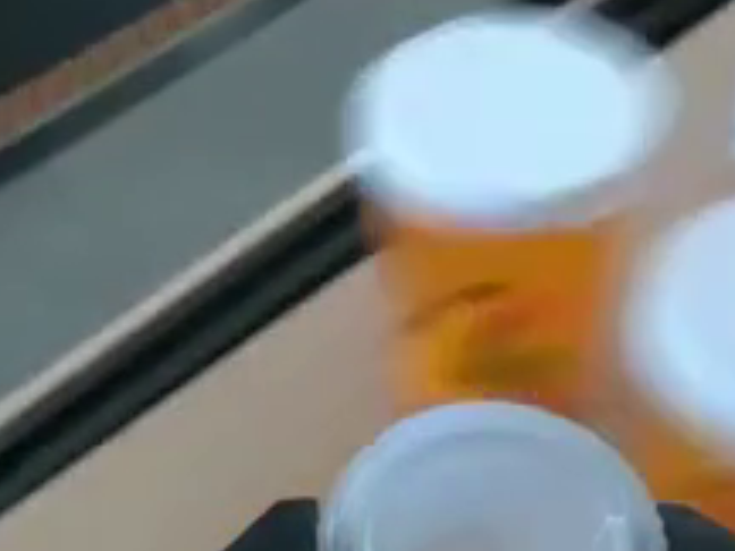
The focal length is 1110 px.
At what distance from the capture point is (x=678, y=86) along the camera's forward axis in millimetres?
320

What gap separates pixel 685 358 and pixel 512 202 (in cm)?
3.9

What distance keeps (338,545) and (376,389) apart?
0.508 feet

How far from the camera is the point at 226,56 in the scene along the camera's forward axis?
2.032 meters

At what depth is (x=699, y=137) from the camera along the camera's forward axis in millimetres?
303

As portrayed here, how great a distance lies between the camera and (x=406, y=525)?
92 millimetres

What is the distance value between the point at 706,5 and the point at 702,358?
0.823ft

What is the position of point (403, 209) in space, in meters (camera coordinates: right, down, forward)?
(0.006, -0.010, 0.180)

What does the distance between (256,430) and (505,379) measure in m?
0.063

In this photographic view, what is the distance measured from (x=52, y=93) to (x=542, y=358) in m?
1.900

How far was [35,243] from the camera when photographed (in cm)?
165.5

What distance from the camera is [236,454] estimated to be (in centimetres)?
23.4

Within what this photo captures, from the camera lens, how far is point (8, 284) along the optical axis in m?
1.591

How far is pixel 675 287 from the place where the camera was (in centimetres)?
15.5

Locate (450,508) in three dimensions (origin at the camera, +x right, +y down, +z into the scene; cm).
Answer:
(0.7, 2.0, 9.3)

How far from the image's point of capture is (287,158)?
1794 mm

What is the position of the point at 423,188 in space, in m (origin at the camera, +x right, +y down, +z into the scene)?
(0.009, -0.013, 0.174)

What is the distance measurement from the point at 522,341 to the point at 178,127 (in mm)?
1727
